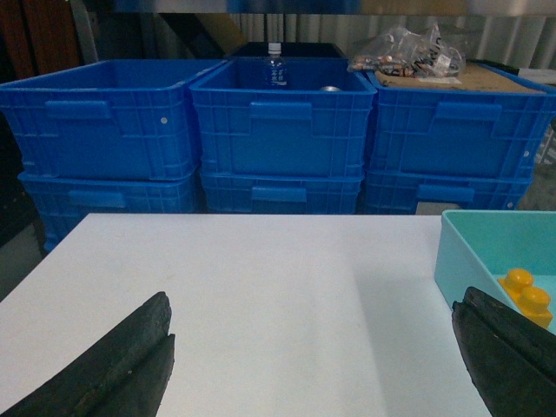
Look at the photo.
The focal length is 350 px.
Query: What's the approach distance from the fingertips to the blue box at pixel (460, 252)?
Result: The blue box at pixel (460, 252) is 24.3 cm ahead.
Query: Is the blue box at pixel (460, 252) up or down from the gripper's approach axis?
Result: In gripper coordinates, pointing straight at the blue box at pixel (460, 252) requires the gripper to move down.
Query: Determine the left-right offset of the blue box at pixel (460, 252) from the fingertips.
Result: About 18.9 cm to the right.
